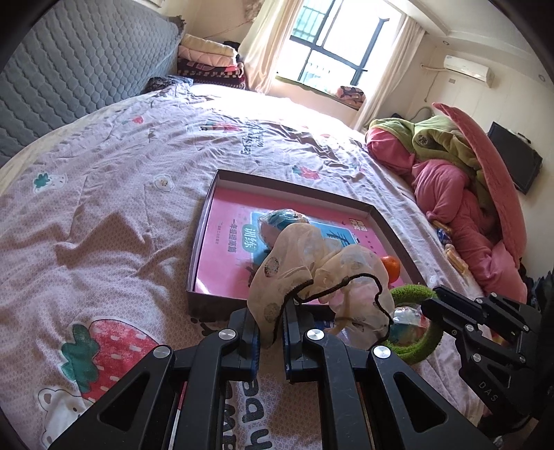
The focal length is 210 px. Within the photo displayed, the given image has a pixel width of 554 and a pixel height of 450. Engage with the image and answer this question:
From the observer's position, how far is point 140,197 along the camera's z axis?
23.4cm

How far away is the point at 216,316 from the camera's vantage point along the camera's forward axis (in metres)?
0.173

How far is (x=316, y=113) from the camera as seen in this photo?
124.1 cm

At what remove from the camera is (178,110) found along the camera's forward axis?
0.525 m

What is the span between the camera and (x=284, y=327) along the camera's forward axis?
8.1 centimetres

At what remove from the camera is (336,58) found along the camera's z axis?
2406 millimetres

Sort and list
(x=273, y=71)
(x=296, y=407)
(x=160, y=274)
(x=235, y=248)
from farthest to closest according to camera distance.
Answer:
(x=273, y=71) → (x=235, y=248) → (x=160, y=274) → (x=296, y=407)

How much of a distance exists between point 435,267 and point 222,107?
2.729 ft

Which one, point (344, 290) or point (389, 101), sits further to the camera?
point (389, 101)

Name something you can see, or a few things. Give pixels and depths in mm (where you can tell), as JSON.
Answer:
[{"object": "green fuzzy ring", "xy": [416, 328]}, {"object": "orange", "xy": [391, 266], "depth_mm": 249}, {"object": "wrapped snack bag", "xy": [277, 217], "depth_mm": 215}, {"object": "black cord", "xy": [347, 281]}, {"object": "shallow box", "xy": [203, 221]}]

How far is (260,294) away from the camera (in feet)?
0.289

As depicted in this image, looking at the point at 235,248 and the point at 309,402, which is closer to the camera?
the point at 309,402

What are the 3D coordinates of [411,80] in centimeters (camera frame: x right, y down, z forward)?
(207.8, -238.4, 205.7)

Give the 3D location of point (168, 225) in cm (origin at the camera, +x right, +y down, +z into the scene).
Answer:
(-12.6, -1.4, 23.4)

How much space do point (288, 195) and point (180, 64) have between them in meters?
1.737

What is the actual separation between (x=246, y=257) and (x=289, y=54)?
3.465 meters

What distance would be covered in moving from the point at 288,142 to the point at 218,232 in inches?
17.93

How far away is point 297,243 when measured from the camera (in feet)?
0.325
